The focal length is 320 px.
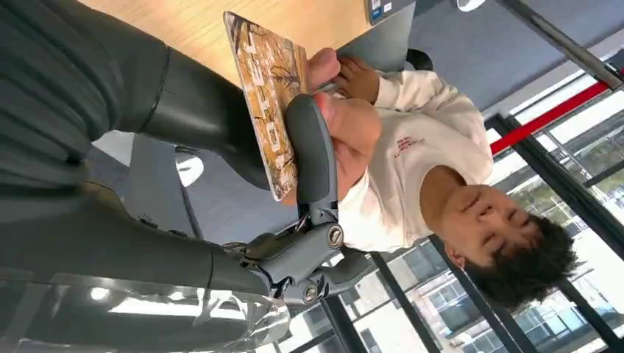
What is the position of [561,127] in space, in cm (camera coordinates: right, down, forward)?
(256.3, -53.0, 324.3)

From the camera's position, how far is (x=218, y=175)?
6.804 ft

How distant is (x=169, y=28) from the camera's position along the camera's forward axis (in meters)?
0.433

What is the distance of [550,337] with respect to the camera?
264.6 centimetres

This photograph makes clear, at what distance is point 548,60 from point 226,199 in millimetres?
3311

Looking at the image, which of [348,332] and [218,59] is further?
[348,332]

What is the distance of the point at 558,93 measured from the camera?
3.493 meters

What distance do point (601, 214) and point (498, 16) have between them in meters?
2.021

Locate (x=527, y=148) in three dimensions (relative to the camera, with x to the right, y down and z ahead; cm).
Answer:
(215.1, -30.2, 315.6)

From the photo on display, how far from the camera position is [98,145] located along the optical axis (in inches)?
54.91

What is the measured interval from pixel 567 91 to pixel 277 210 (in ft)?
11.198

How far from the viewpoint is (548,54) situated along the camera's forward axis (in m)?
2.971

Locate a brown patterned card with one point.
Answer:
(266, 88)

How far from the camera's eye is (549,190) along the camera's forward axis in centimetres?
304.5

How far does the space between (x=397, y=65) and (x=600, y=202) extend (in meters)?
3.064

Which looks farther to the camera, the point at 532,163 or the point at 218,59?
the point at 532,163

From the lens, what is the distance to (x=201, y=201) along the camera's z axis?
7.383ft

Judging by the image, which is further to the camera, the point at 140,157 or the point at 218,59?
the point at 140,157
